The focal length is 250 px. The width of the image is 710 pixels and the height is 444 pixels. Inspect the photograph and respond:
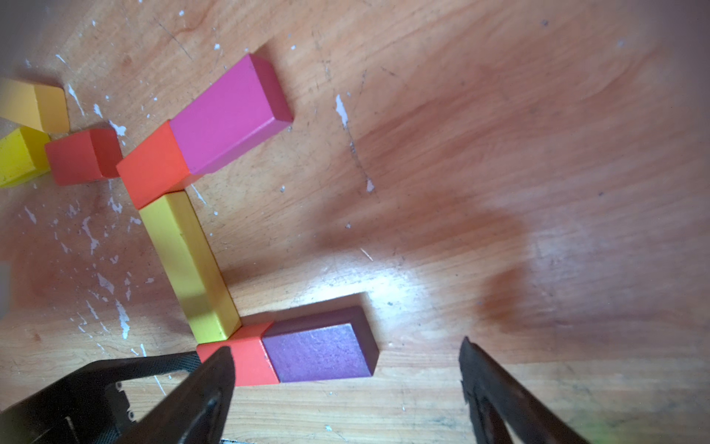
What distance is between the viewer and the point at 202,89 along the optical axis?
13.1 centimetres

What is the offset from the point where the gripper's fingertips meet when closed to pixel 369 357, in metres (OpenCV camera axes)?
(0.010, 0.013, 0.026)

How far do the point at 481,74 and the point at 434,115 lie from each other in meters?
0.019

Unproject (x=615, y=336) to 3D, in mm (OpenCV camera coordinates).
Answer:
(98, 41, 91)

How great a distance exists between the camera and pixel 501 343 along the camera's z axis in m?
0.106

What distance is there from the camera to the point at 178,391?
7.2cm

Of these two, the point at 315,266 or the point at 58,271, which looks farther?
the point at 58,271

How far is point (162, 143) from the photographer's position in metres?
0.131

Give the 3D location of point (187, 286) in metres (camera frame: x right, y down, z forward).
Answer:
(-0.099, 0.040, 0.153)

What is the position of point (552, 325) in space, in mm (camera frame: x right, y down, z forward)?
(81, 40, 98)

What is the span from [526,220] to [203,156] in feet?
0.471

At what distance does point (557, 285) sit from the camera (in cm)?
9.4

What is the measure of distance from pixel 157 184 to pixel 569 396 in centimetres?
21.9

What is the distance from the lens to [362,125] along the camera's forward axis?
106 mm

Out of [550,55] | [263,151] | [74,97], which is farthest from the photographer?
[74,97]

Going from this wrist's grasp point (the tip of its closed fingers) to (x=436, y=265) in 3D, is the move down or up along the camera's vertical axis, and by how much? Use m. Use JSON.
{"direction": "up", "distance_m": 0.031}

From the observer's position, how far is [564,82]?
80 millimetres

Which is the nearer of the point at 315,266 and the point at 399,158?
the point at 399,158

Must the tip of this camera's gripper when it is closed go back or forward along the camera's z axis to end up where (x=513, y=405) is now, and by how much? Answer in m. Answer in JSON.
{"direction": "back", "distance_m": 0.028}

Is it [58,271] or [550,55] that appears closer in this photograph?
[550,55]

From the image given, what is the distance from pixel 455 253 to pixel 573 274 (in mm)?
40

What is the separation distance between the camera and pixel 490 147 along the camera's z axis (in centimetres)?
9.1

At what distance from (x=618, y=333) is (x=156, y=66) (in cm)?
24.2

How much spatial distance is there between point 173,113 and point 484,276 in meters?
0.179

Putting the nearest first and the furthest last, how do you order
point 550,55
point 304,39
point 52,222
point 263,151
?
1. point 550,55
2. point 304,39
3. point 263,151
4. point 52,222

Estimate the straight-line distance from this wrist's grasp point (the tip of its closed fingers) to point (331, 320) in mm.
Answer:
31

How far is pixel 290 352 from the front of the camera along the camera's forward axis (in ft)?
0.440
